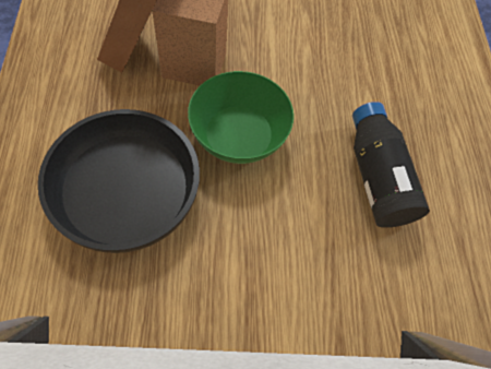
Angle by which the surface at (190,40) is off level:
90 degrees
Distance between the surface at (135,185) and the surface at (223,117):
10.8 centimeters
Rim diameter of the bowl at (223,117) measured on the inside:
9.3 centimeters
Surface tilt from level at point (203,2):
0 degrees
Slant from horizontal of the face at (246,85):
66 degrees
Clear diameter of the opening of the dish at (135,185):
12.5 centimeters
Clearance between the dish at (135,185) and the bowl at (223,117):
0.6 centimeters
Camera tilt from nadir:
28 degrees
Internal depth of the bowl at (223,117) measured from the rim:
3.2 centimeters
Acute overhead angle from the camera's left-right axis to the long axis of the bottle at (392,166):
81 degrees
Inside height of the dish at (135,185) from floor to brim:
2.4 centimeters
